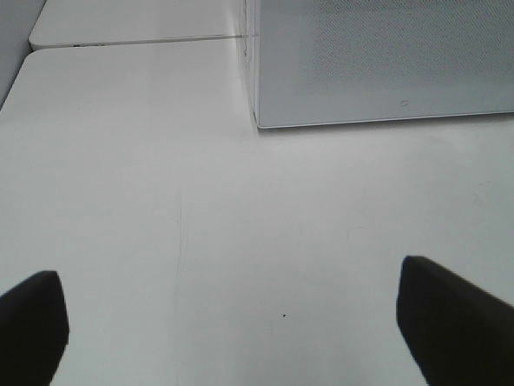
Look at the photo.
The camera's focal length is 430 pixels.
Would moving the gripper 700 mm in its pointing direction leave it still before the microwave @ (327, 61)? no
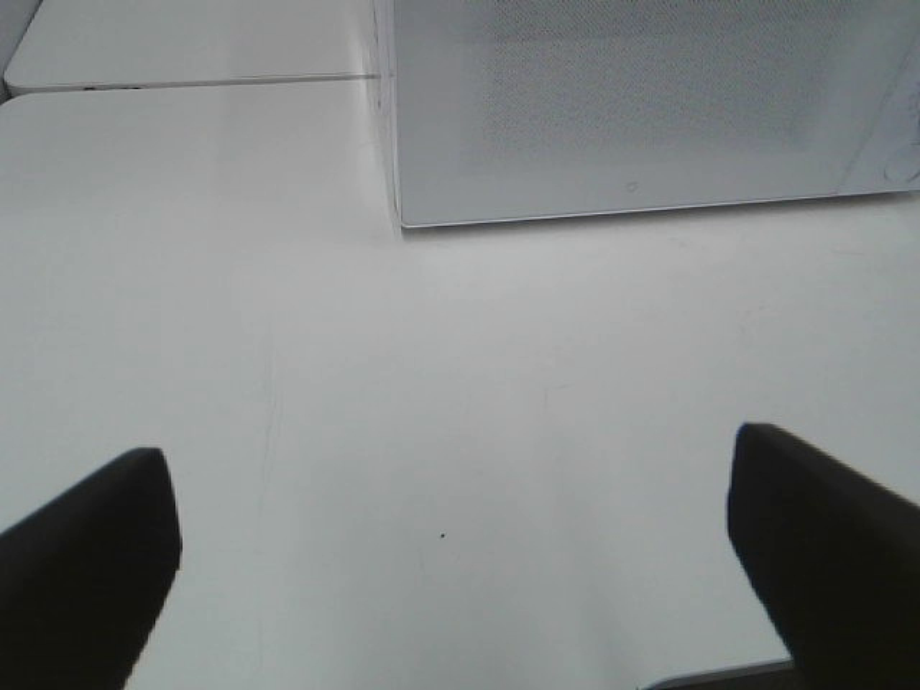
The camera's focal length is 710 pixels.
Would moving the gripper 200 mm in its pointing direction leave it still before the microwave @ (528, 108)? yes
